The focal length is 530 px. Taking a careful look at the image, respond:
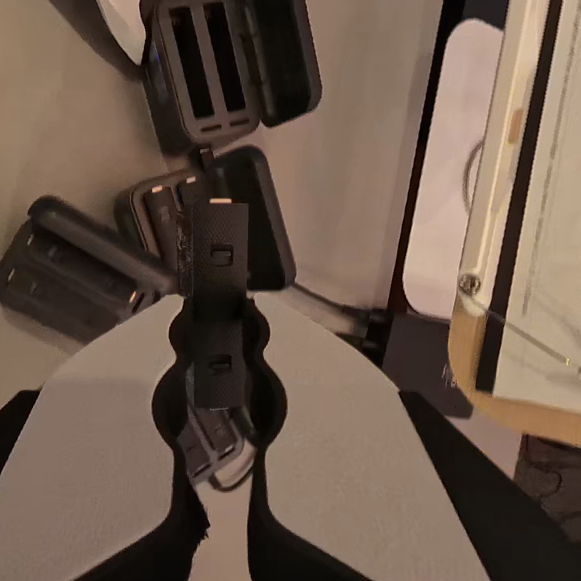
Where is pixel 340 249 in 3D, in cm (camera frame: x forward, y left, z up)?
(40.4, -3.2, 2.8)

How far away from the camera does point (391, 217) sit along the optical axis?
425 millimetres

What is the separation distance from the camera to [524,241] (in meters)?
0.320

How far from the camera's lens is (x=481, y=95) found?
17.98 inches

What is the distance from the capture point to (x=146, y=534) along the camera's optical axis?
0.065m

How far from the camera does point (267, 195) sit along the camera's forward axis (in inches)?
10.78

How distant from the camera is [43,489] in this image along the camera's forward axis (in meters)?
0.070

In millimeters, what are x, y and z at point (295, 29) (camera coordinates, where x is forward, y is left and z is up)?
(281, 1, 127)

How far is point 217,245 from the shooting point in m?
0.137

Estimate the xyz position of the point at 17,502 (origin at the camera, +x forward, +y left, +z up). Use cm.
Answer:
(6.7, 3.8, -3.0)

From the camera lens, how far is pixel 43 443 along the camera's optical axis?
3.05 inches

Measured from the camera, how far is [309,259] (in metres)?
0.391
